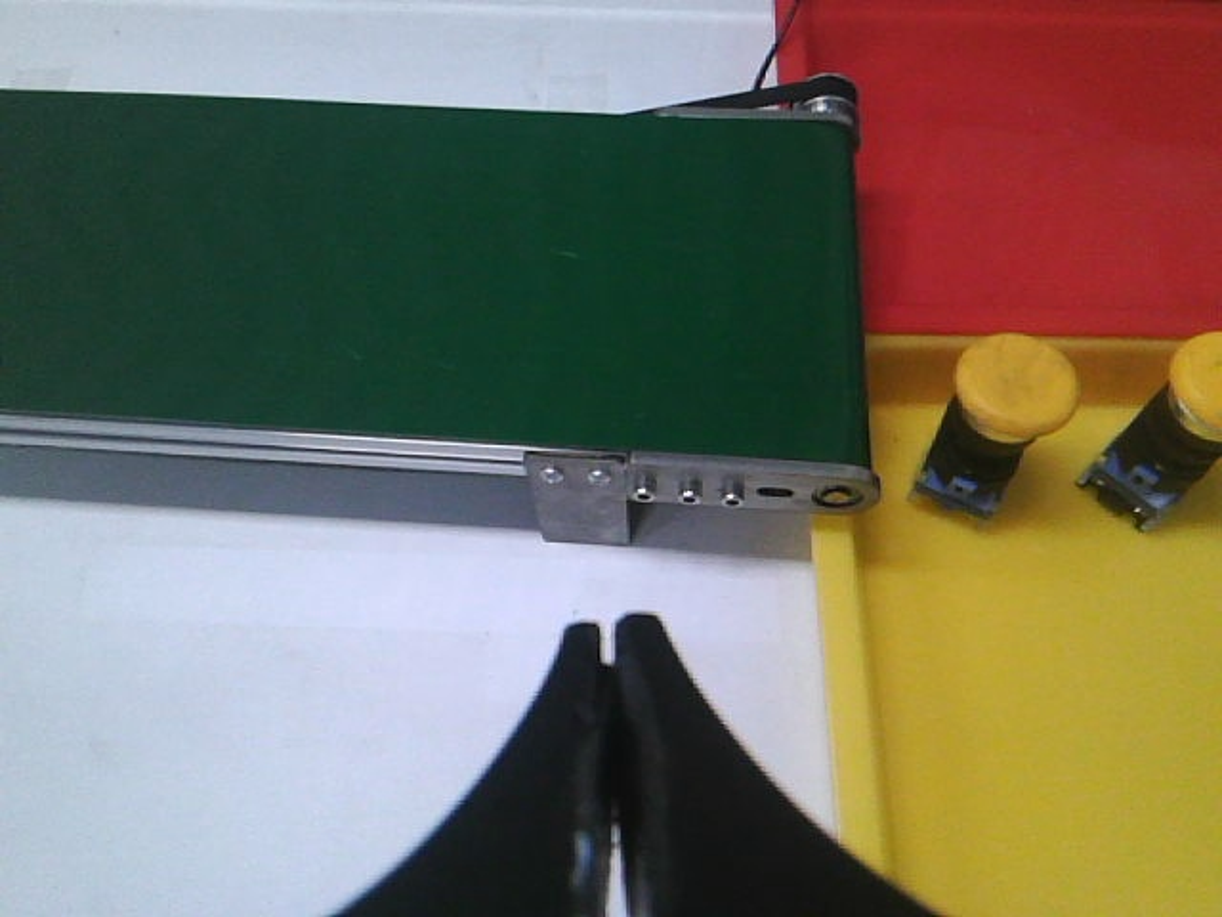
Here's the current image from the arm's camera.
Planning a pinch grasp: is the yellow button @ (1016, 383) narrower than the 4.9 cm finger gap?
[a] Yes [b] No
a
